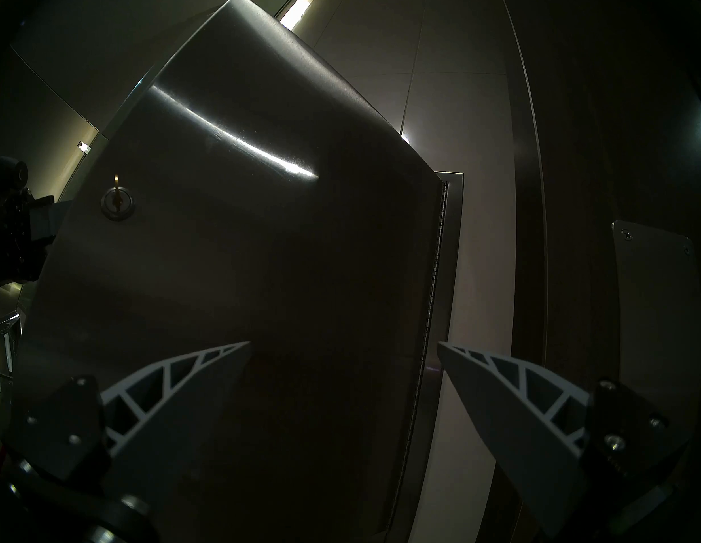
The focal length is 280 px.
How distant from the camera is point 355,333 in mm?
304

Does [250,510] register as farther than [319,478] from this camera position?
No

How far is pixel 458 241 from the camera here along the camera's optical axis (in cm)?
40.8

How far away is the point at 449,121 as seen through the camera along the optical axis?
1.633ft

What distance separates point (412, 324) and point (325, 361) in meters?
0.139

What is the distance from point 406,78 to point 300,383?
25.37 inches

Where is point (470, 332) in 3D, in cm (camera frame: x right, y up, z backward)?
(16.2, -8.2, -36.3)

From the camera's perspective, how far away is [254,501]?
217 mm

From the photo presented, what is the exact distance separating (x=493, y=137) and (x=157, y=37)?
5.550ft

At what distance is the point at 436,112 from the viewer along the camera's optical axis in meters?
0.514

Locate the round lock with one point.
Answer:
(117, 204)

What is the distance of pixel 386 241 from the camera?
0.348 m

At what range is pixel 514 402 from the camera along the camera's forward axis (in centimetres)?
6.6

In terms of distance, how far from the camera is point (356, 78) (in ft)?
2.009

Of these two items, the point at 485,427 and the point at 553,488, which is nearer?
the point at 553,488

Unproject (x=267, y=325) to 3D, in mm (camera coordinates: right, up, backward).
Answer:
(-75, -48, -243)

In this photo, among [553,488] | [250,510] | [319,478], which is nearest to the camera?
[553,488]

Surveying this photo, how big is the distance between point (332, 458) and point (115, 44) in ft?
6.912
